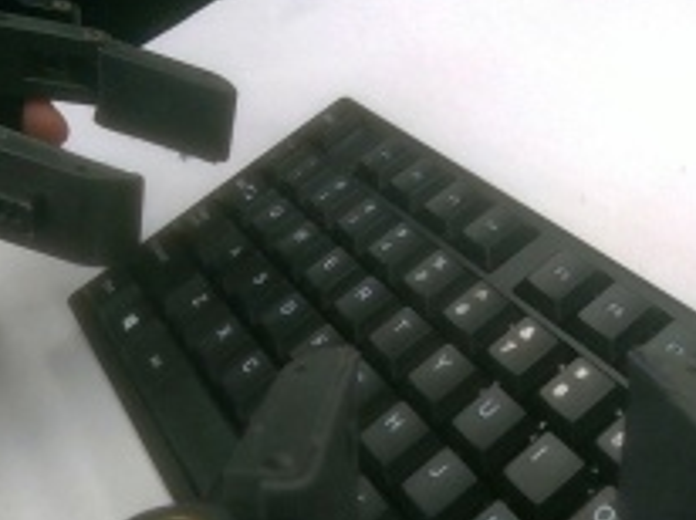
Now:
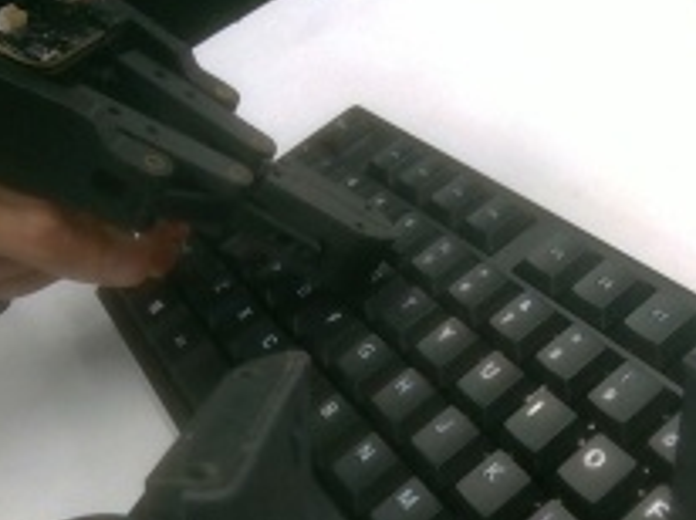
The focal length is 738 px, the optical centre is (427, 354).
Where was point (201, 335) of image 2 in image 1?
[177, 355]
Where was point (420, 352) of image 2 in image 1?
[413, 384]
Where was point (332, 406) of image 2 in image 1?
hidden
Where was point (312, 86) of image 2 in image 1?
[300, 71]
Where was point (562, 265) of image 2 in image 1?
[568, 287]
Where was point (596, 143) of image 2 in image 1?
[603, 141]
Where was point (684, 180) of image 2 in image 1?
out of view
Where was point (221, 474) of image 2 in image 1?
on the gripper
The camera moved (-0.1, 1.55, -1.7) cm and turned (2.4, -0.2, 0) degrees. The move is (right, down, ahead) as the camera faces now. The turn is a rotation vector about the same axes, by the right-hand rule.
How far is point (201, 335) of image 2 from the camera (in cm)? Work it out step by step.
Same point in image 1: (177, 355)
Lens distortion: small
Corrected for the turn = (177, 355) rotated by (-2.4, 0.2, 0) degrees = (180, 386)
Disparity in y = 386 - 335 = 51 px
Pixels from centre = 386 - 354 = 32 px
Depth = (focal length * move down - pixels from centre * move ahead) / disparity = (738 * 1.55 - 32 * (-1.7)) / 51 = (1143.9 - (-54.4)) / 51 = 1198.3 / 51 = 23.5 cm
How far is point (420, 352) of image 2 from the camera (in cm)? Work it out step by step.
Same point in image 1: (413, 384)
Lens distortion: small
Corrected for the turn = (413, 384) rotated by (-2.4, 0.2, 0) degrees = (416, 415)
Disparity in y = 415 - 352 = 63 px
Pixels from centre = 415 - 354 = 61 px
Depth = (focal length * move down - pixels from centre * move ahead) / disparity = (738 * 1.55 - 61 * (-1.7)) / 63 = (1143.9 - (-103.7)) / 63 = 1247.6 / 63 = 19.8 cm
